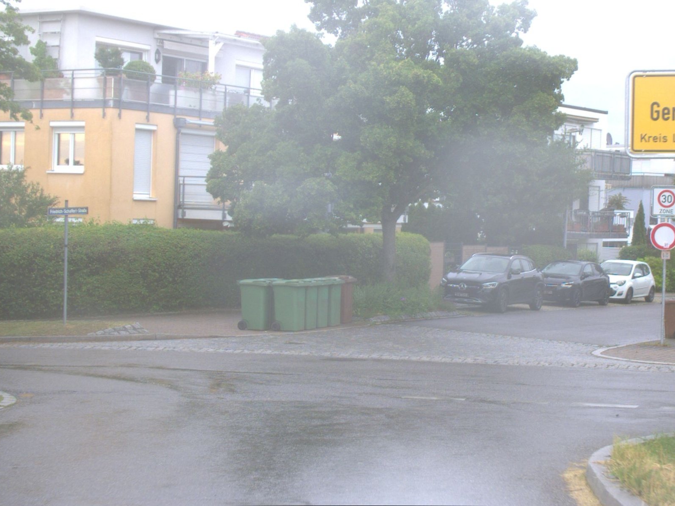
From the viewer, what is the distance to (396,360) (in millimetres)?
24447

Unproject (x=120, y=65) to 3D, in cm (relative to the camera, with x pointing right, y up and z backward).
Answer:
(-619, 528, -4118)

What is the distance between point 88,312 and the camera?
3511 centimetres

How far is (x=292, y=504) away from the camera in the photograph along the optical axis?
332 inches

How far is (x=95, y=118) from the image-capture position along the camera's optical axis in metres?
41.2

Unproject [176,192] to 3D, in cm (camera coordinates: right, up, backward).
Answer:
(-474, 176, -4257)

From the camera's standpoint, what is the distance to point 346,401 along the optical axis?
17.2 metres

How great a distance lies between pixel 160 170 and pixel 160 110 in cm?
178

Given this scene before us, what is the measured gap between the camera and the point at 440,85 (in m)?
31.8

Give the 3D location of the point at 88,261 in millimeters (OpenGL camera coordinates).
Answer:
(-5909, -190, -34357)

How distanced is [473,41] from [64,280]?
37.1 ft

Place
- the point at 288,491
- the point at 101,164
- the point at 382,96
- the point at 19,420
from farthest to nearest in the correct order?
the point at 101,164, the point at 382,96, the point at 19,420, the point at 288,491

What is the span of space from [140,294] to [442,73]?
9004 millimetres

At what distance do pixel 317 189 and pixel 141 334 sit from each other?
19.0 feet

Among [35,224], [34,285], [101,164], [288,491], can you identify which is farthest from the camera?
[101,164]

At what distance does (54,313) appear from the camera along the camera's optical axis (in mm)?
34827

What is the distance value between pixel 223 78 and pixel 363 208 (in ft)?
46.9

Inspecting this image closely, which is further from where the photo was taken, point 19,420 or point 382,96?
point 382,96

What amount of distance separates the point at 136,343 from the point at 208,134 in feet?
55.2

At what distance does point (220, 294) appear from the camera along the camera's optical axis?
35219 mm

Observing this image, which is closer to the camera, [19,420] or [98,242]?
[19,420]

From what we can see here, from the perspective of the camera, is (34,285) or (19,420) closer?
(19,420)

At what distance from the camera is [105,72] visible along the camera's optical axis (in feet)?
145
